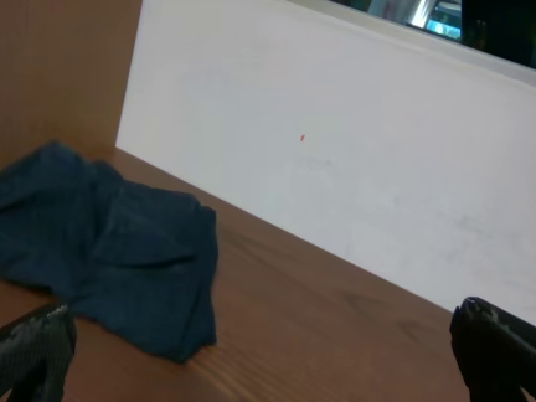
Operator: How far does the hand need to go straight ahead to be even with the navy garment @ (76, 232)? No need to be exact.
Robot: 13 in
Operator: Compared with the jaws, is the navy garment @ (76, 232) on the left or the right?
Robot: left
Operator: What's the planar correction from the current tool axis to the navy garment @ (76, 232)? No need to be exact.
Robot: 9 in to the left, 7 in down
